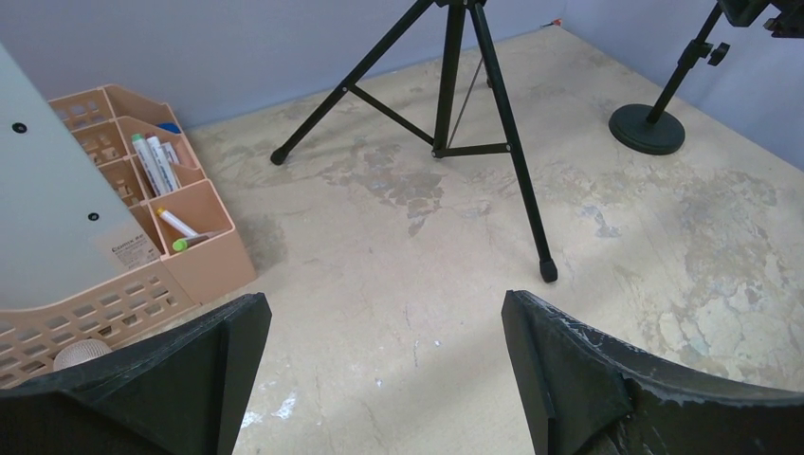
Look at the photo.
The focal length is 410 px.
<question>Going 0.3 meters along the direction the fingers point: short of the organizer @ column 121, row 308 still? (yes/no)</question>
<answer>No.</answer>
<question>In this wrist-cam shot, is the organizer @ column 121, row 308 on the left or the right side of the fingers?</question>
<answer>Left.</answer>
